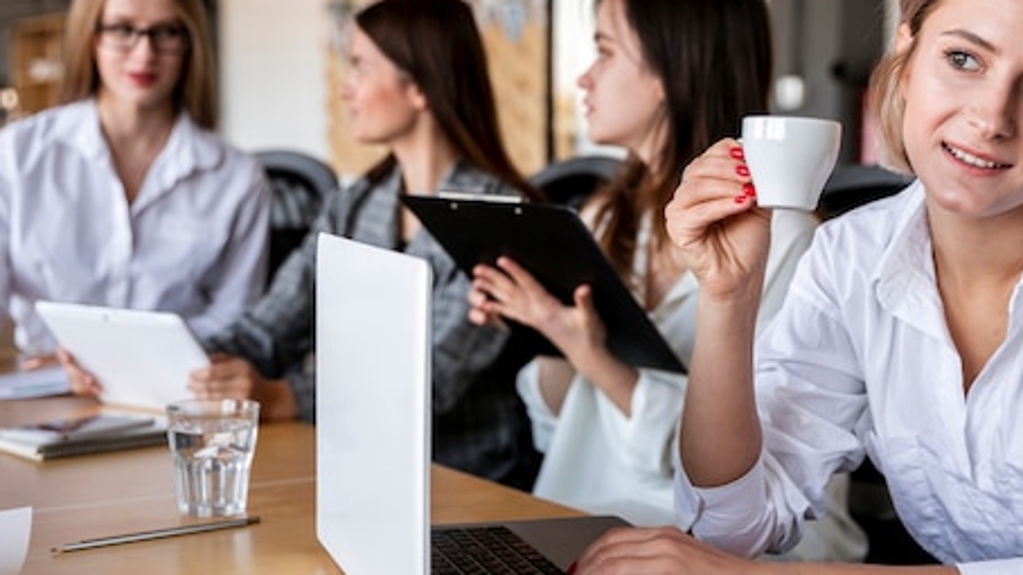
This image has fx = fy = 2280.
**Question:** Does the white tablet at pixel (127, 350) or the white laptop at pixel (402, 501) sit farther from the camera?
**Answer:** The white tablet.

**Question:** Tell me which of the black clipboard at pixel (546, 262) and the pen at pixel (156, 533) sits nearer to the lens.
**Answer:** The pen.

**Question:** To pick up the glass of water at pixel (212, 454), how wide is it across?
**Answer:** 0.07 m.

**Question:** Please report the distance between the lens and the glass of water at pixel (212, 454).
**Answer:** 1.85 m.

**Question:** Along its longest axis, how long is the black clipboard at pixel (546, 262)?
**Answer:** 0.31 m.

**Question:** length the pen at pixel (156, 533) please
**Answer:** 0.17 m.

